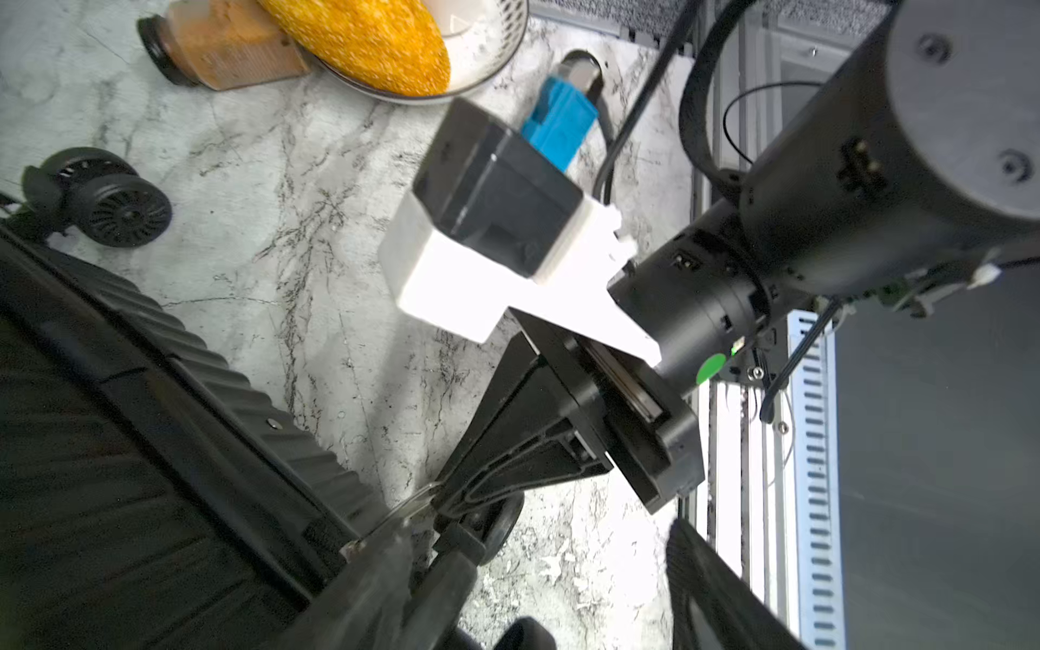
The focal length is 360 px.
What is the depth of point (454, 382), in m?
0.287
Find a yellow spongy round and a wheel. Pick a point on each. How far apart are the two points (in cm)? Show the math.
Yellow spongy round: pixel (377, 39), depth ≈ 26.3 cm
Wheel: pixel (121, 210), depth ≈ 24.7 cm
Offset across the image ≈ 20.7 cm
Depth offset = 26.3 − 24.7 = 1.6 cm
Straight-line distance = √(offset across the image² + depth offset²) = √(20.7² + 1.6²) = 20.8 cm
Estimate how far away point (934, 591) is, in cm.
31.4
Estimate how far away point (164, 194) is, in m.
0.262
